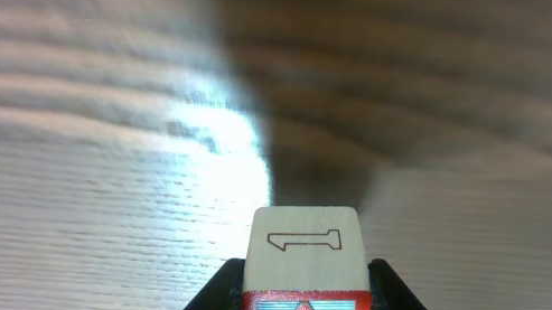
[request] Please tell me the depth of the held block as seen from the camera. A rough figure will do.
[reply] about 9 cm
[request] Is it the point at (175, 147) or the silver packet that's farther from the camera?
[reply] not in view
